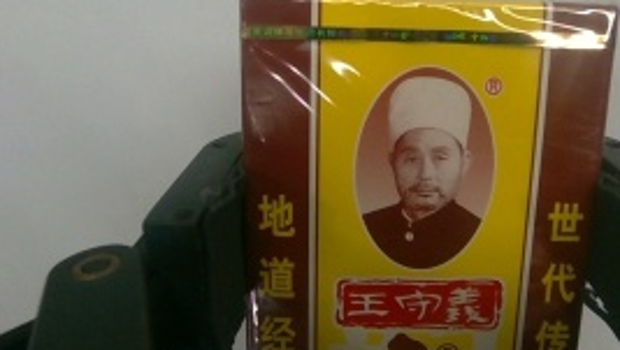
Point (x=231, y=309) from point (x=546, y=161), distance in centimetres?
5.4
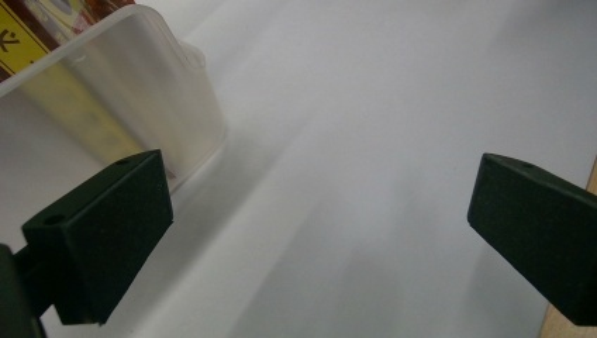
Point (x=393, y=78) from point (x=241, y=200), distance in centimetres?
12.1
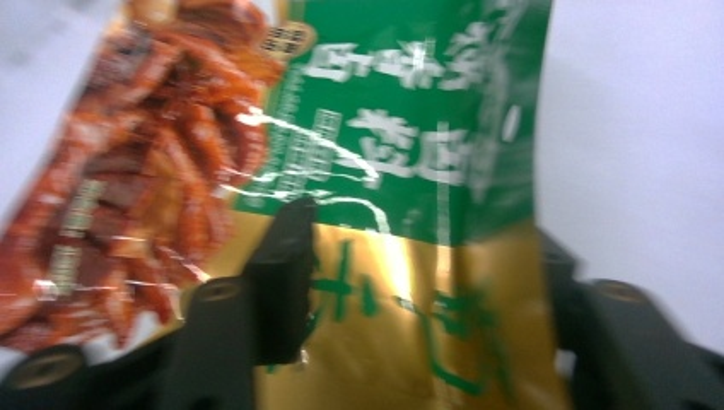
Point (x=284, y=344) from point (x=270, y=267), distance in centimetres?
1.7
